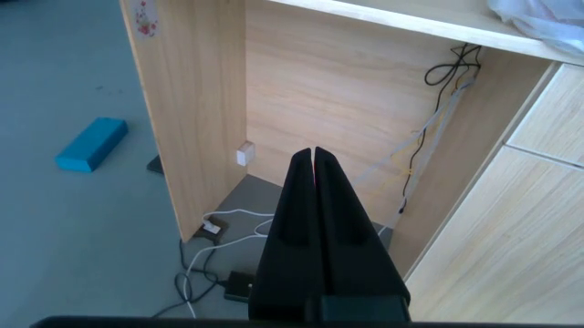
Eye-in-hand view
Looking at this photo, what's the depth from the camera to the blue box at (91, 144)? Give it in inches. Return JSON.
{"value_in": 56}
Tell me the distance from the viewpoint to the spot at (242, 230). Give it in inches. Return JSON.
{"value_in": 49}
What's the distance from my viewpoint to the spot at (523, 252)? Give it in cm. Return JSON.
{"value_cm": 57}
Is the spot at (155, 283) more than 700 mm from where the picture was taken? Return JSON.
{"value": true}
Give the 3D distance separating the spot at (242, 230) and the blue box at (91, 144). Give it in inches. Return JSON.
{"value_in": 34}
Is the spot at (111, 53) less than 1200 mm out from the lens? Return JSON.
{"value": false}
